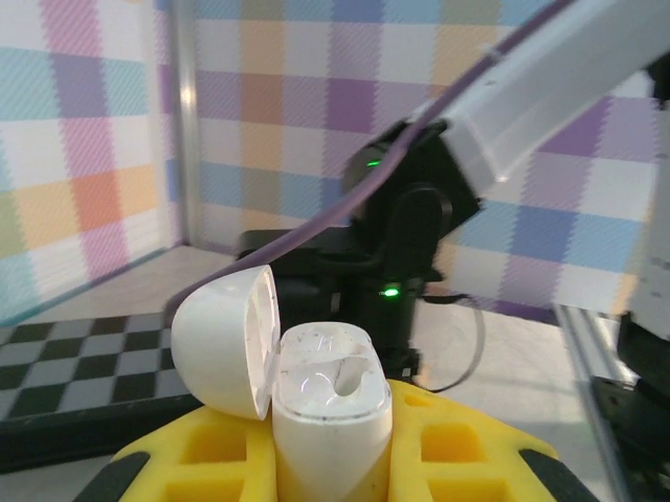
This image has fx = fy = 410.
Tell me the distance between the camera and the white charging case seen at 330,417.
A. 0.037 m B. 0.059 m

B. 0.059 m

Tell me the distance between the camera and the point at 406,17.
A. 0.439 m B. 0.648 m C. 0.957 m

B. 0.648 m

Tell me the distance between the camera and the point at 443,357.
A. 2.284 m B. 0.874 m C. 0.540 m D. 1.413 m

C. 0.540 m

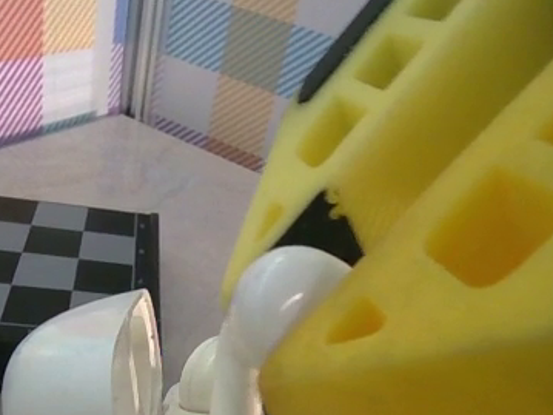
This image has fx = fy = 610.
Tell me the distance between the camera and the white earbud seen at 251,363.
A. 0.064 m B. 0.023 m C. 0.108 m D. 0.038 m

A. 0.064 m

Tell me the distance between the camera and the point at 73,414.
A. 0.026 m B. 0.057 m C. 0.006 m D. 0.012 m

B. 0.057 m

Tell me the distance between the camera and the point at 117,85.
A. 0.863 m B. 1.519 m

A. 0.863 m

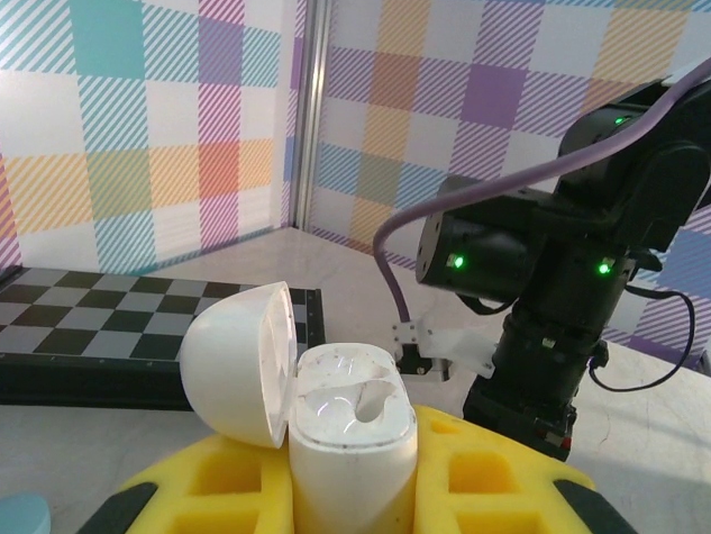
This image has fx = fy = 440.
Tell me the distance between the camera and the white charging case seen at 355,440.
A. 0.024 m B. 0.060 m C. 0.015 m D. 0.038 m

B. 0.060 m

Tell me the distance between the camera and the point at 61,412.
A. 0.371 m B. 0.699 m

A. 0.371 m

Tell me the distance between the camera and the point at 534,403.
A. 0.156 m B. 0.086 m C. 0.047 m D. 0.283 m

D. 0.283 m

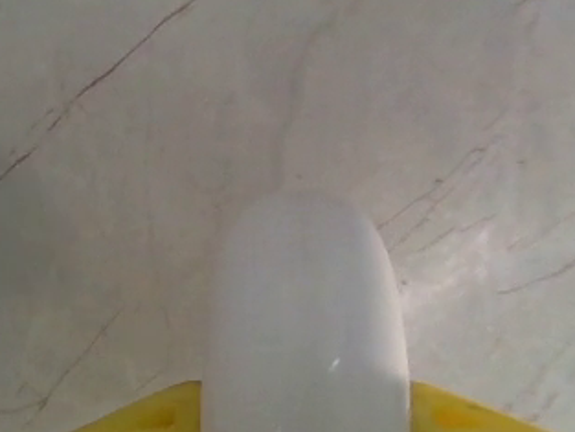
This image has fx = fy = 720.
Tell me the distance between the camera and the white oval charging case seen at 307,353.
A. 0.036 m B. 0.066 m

B. 0.066 m

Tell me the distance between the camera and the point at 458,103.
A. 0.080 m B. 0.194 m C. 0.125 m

C. 0.125 m

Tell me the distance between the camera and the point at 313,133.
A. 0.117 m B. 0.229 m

A. 0.117 m

